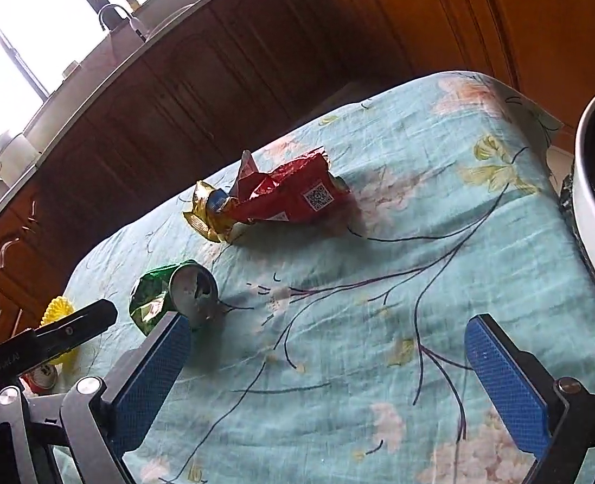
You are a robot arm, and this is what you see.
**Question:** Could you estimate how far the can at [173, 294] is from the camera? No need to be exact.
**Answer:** 23 centimetres

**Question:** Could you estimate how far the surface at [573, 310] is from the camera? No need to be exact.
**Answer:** 11 centimetres

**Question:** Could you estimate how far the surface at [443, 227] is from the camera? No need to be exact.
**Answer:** 18 centimetres

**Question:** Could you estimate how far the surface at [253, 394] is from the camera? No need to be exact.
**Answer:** 19 centimetres

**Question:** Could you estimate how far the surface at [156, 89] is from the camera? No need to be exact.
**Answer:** 119 centimetres

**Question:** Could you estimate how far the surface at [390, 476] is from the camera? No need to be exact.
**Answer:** 12 centimetres

